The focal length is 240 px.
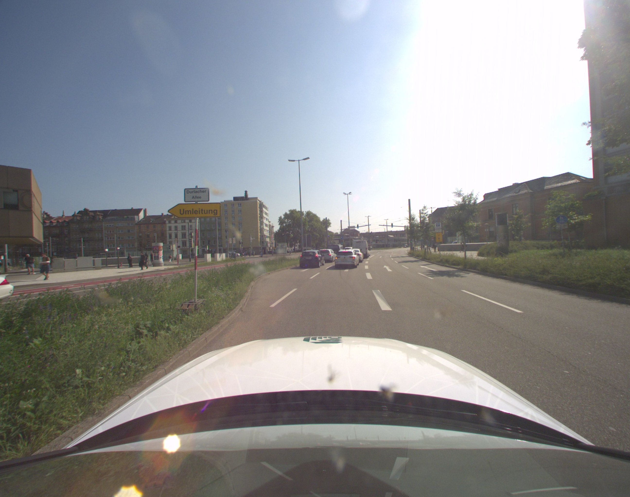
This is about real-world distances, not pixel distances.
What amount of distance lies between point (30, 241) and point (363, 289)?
25.8 metres

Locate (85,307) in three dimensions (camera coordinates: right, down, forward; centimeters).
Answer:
(-493, 126, 496)

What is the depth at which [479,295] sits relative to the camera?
722 cm

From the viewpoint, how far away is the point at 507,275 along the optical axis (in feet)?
36.2

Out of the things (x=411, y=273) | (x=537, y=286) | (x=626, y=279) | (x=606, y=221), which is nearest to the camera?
(x=626, y=279)

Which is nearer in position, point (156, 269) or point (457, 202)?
point (457, 202)

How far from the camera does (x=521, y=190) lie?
4964cm

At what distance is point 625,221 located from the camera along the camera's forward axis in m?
19.5

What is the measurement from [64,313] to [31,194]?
806 inches

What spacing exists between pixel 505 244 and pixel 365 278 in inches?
741

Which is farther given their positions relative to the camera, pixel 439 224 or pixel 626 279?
pixel 439 224

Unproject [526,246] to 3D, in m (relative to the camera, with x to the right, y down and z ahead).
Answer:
(21.93, -0.06, 24.93)

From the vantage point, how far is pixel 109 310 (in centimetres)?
456

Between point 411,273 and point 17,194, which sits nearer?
point 411,273

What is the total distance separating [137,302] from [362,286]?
23.0ft

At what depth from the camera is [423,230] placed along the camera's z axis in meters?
28.6

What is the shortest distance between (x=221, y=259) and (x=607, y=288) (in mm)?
33611

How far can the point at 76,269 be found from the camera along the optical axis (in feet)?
78.6

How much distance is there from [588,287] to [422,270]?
28.5 feet

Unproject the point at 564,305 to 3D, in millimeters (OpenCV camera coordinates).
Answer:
(6072, 1429, 5833)

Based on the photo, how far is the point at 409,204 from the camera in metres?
46.9

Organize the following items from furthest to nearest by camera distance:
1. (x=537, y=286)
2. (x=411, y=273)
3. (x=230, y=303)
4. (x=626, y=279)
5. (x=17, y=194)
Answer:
(x=17, y=194) > (x=411, y=273) > (x=537, y=286) > (x=626, y=279) > (x=230, y=303)

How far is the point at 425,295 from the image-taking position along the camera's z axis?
739 cm
